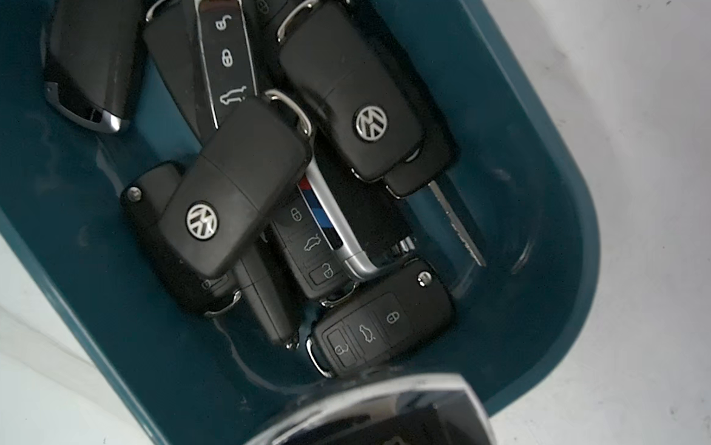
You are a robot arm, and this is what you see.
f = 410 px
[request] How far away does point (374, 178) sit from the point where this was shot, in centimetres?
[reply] I'd estimate 16.5 centimetres.
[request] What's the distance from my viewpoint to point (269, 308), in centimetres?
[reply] Around 17.0 centimetres.
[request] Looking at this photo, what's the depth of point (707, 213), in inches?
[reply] Somewhere near 8.2 inches.
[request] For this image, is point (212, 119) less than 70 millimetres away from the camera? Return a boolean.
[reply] False
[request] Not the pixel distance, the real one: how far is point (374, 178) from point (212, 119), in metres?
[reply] It comes to 0.066 metres.
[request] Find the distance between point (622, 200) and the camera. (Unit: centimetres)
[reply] I'd estimate 20.6 centimetres.
